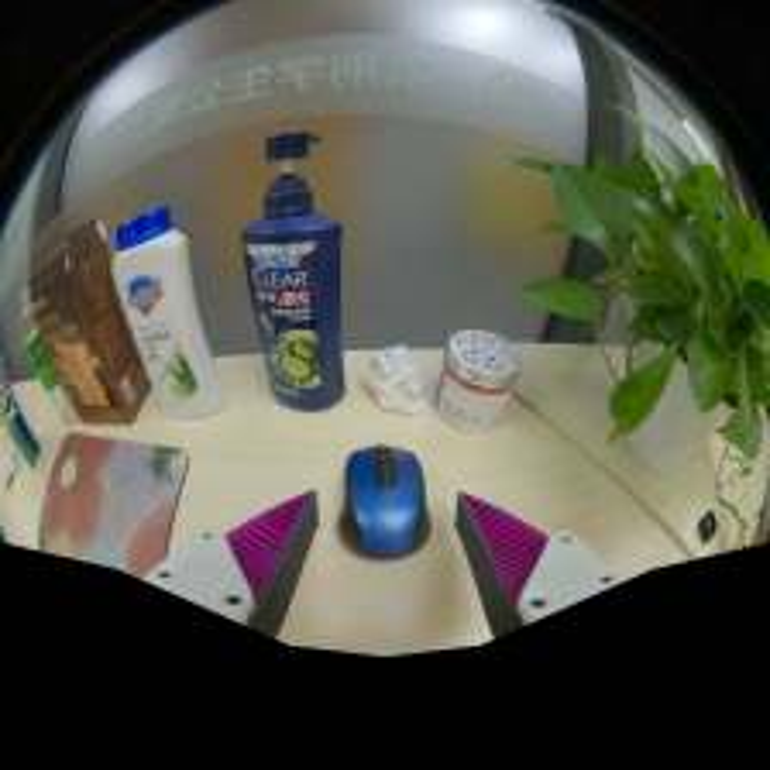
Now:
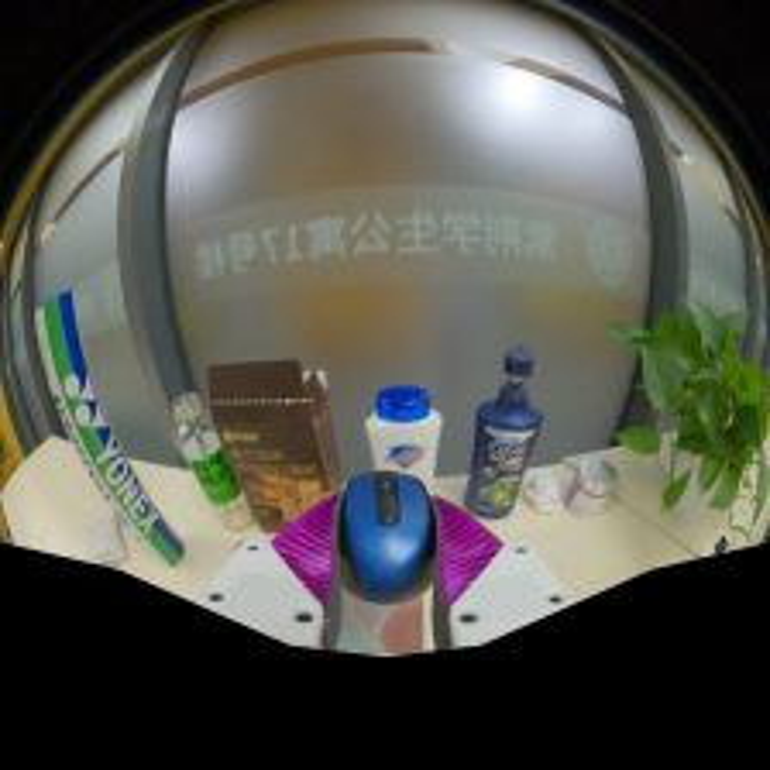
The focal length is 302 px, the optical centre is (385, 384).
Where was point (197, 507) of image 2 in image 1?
[55, 407]
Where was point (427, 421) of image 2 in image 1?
[162, 241]
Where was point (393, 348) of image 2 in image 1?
[217, 201]
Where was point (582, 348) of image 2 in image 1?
[481, 201]
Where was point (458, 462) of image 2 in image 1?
hidden
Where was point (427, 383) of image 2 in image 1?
hidden
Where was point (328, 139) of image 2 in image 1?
out of view
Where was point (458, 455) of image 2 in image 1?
hidden
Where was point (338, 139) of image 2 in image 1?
out of view
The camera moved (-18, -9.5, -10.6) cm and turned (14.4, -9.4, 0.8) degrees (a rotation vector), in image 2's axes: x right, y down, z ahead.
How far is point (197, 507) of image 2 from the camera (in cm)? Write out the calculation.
Match in image 1: (55, 407)
Lens distortion: too large to triangulate
Depth ≈ 40.4 cm
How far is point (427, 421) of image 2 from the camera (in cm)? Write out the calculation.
Match in image 1: (162, 241)
Lens distortion: too large to triangulate
Depth ≈ 30.3 cm
